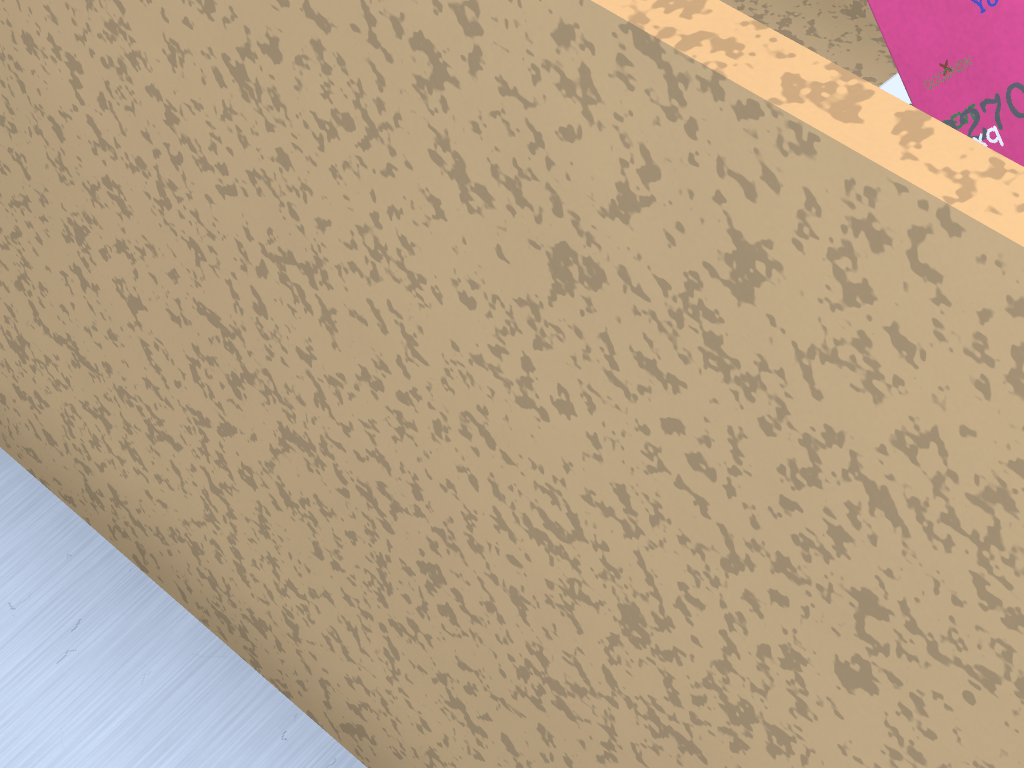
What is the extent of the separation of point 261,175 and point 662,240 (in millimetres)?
93

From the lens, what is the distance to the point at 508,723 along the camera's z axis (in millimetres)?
407

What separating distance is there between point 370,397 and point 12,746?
145 mm

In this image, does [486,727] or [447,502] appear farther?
[486,727]

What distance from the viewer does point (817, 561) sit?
305 millimetres

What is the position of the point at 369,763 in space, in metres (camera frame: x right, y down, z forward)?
(-0.028, 0.075, 0.468)

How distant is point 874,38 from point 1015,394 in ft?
1.240

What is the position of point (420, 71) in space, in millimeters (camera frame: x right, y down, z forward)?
(-12, -41, 314)

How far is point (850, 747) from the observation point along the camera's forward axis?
0.324 meters

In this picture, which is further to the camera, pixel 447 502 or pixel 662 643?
pixel 447 502

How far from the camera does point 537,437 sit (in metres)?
0.344

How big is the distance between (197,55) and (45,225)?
0.095 meters

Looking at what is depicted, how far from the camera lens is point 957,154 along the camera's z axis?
0.254 m

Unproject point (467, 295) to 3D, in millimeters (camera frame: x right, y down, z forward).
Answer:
(-6, -13, 337)

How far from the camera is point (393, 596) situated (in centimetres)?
41.4

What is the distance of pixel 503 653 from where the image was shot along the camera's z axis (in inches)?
15.46

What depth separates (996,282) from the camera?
0.819 feet

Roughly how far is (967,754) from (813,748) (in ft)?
0.109

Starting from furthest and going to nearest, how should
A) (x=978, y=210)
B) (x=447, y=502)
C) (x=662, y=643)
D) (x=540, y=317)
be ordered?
(x=447, y=502) → (x=662, y=643) → (x=540, y=317) → (x=978, y=210)

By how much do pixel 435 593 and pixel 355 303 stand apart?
0.061 metres

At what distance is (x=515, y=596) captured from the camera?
0.378 metres

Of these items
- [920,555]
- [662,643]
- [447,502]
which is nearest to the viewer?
[920,555]
